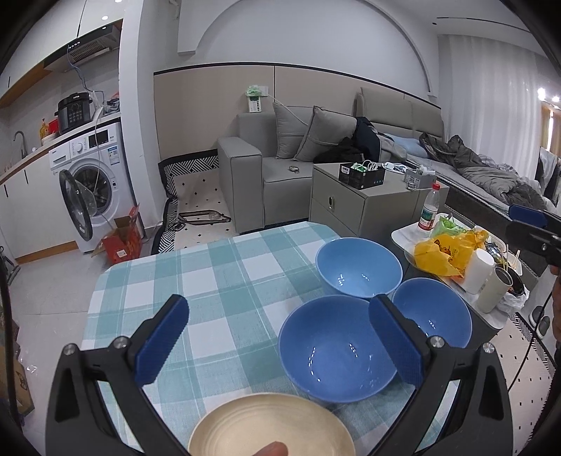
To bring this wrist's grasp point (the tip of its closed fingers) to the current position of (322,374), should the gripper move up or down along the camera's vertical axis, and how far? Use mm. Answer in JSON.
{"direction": "down", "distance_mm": 176}

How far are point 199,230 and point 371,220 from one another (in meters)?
1.123

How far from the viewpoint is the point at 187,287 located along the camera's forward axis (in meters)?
0.434

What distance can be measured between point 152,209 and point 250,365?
1.349 m

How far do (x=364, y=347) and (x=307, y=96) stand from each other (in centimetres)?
205.9

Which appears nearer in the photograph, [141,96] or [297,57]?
[141,96]

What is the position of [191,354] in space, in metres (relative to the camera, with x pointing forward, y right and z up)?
(0.303, -0.149, -0.206)

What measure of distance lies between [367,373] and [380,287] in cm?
18.1

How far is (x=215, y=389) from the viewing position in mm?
255

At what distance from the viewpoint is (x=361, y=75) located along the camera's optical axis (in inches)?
68.76

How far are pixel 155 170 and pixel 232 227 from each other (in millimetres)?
755

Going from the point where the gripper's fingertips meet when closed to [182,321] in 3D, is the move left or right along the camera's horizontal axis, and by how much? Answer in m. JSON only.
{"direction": "left", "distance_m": 0.049}

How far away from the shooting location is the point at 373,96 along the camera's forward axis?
5.890 ft

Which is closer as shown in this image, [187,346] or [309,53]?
[187,346]

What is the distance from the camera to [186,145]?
5.336ft

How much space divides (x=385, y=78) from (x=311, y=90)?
1.083 m

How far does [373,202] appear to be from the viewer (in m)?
0.760

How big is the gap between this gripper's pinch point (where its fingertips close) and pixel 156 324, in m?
0.076

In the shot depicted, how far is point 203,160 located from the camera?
1.728 meters

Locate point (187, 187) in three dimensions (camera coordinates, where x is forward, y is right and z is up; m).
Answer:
(1.808, -0.829, 0.412)

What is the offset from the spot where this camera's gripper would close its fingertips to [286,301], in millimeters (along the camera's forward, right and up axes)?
(283, 15, -100)

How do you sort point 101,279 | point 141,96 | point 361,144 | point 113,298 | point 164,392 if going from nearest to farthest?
point 164,392, point 113,298, point 101,279, point 141,96, point 361,144

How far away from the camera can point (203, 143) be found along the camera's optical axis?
166.8 centimetres

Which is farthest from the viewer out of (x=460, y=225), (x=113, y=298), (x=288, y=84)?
(x=288, y=84)

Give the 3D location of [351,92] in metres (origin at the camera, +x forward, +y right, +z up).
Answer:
(1.808, 0.757, 1.475)

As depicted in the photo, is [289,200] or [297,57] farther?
[297,57]

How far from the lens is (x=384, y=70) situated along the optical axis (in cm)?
177.1
